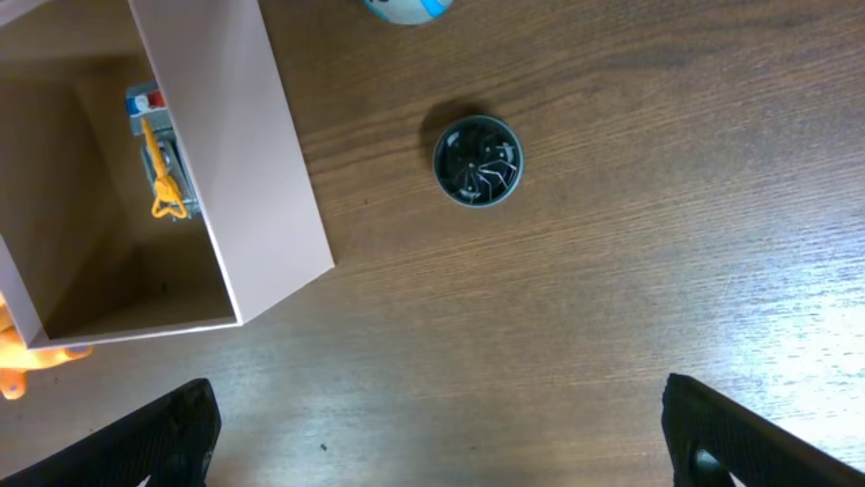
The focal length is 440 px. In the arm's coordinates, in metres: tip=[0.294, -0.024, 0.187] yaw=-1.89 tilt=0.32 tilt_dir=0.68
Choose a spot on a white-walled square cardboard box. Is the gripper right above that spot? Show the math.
White-walled square cardboard box: pixel (115, 275)
Where the gripper would land: (515, 219)
Offset right in the picture: about -0.329 m
Offset up in the picture: about -0.063 m
Picture right, in the arm's axes = (cos(yaw), sin(yaw)) = (cos(-1.89), sin(-1.89)) = (-0.314, -0.949)
Picture up, in the arm's axes = (-sin(yaw), cos(yaw)) = (0.949, -0.314)
Move = offset right * picture right + offset up * picture up = -0.329 * (-0.314, -0.949) + (-0.063) * (0.949, -0.314) = (0.044, 0.332) m
New position = tip + move = (0.294, -0.024) + (0.044, 0.332) = (0.338, 0.308) m
Distance to move = sqrt(0.044^2 + 0.332^2) = 0.335 m
Lined up (within 0.02 m)? 0.335 >= 0.02, so no
